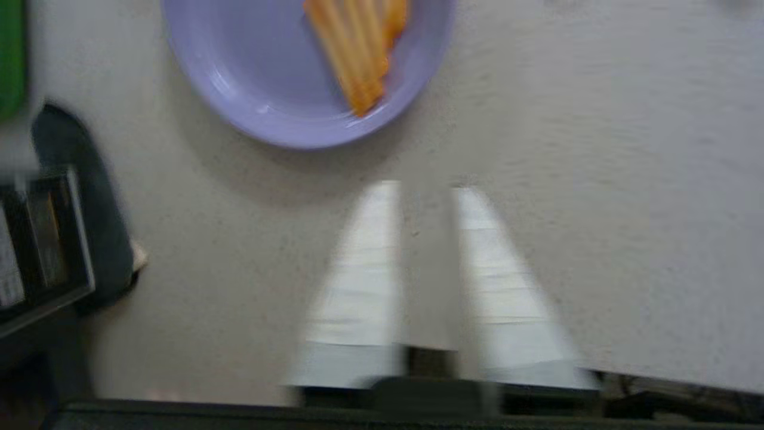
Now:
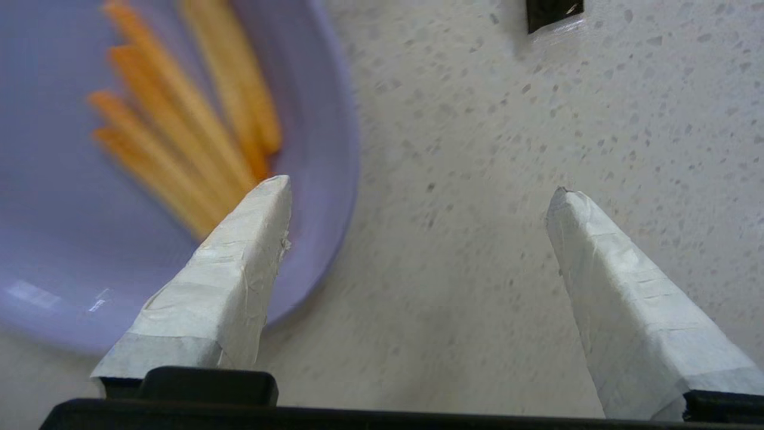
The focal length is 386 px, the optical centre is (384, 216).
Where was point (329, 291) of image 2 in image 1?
[401, 142]
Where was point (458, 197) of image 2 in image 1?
[499, 85]
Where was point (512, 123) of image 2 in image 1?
[541, 41]
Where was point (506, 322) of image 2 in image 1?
[516, 192]
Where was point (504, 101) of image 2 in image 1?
[538, 26]
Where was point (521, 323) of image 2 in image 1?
[527, 195]
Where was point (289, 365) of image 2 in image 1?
[356, 201]
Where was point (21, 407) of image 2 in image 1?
[167, 195]
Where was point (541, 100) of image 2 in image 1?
[560, 28]
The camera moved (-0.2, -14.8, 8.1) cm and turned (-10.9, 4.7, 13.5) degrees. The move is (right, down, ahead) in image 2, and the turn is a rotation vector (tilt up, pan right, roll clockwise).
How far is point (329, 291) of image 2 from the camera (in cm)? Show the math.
Same point in image 1: (401, 142)
Lens distortion: small
Without the rotation = (401, 142) rotated by (10.9, -4.7, -13.5) degrees = (342, 64)
Shift in y = 64 - 291 = -227 px
Pixels from centre = 64 - 216 = -152 px
Depth = (focal length × move down - pixels from centre × move ahead) / shift = (386 × (-14.8) - (-152) × 8.1) / (-227) = (-5712.8 - (-1231.2)) / (-227) = -4481.6 / (-227) = 19.7 cm
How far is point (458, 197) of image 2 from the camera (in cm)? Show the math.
Same point in image 1: (499, 85)
Lens distortion: small
Without the rotation = (499, 85) rotated by (10.9, -4.7, -13.5) degrees = (430, -22)
Shift in y = -22 - 197 = -219 px
Pixels from centre = -22 - 216 = -238 px
Depth = (focal length × move down - pixels from centre × move ahead) / shift = (386 × (-14.8) - (-238) × 8.1) / (-219) = (-5712.8 - (-1927.8)) / (-219) = -3785 / (-219) = 17.3 cm
